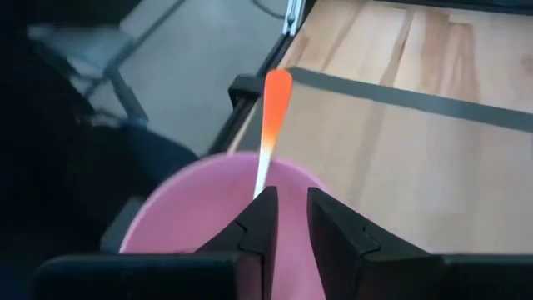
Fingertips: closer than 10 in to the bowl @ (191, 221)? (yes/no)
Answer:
yes
